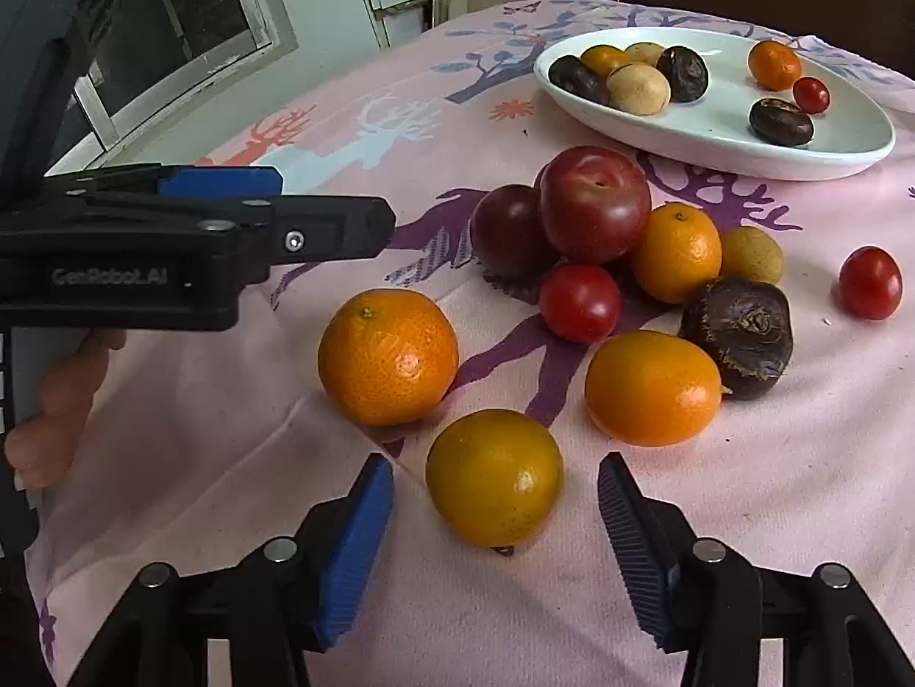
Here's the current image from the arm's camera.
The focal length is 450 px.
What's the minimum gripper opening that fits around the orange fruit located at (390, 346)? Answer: 4.5 centimeters
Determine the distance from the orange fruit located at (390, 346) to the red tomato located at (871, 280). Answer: 18.3 centimeters
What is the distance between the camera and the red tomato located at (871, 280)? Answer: 13.4 centimeters
